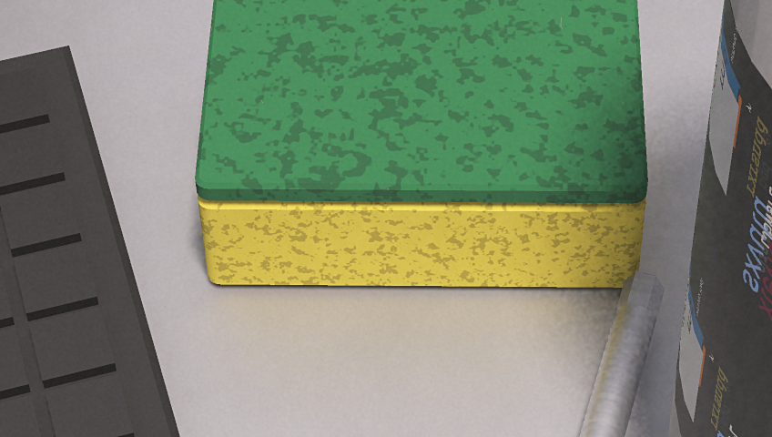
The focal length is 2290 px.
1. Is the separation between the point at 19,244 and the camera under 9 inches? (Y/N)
N
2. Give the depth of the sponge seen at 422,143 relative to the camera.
Roughly 20 inches
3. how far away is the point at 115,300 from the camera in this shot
Roughly 20 inches
